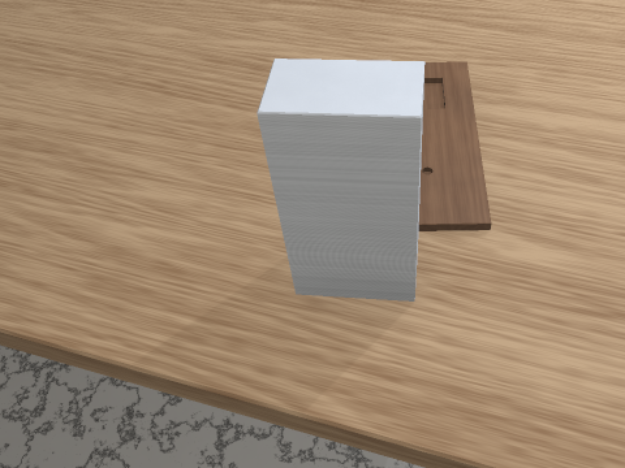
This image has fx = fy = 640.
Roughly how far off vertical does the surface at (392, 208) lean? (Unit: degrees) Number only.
0

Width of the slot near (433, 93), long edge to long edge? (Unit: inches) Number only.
0.7

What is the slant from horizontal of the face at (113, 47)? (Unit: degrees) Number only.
0

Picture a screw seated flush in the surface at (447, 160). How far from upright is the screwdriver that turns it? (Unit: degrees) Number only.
0

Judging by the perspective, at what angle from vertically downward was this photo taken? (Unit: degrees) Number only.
41

